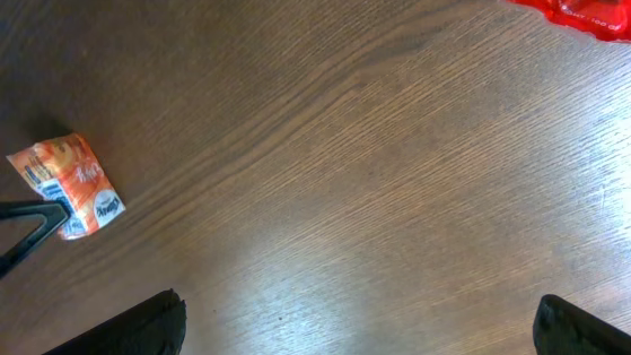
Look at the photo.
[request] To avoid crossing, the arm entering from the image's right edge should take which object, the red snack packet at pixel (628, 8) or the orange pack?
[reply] the red snack packet
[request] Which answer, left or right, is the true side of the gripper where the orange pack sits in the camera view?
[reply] left
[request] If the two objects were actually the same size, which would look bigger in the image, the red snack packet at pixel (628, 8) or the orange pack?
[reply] the red snack packet
